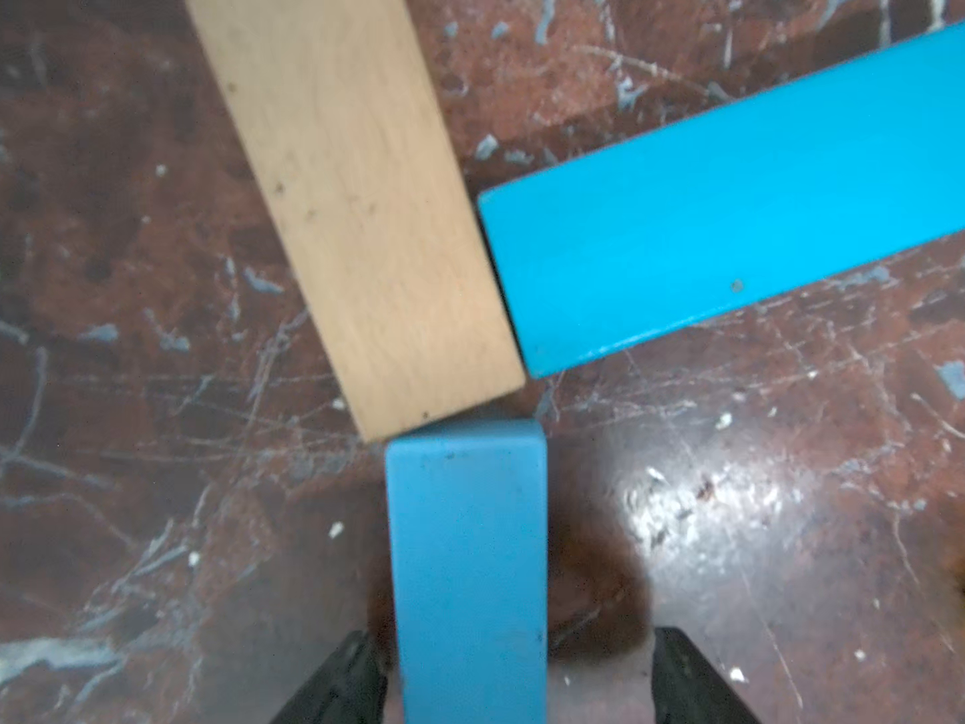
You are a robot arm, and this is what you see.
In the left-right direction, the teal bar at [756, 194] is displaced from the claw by 4 cm right.
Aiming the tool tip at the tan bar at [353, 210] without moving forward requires 2 cm left and 8 cm up.
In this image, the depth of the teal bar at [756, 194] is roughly 7 cm.
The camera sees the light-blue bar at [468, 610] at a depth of 8 cm.
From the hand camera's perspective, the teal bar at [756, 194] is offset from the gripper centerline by 8 cm up.
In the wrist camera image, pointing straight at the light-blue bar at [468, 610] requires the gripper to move up.
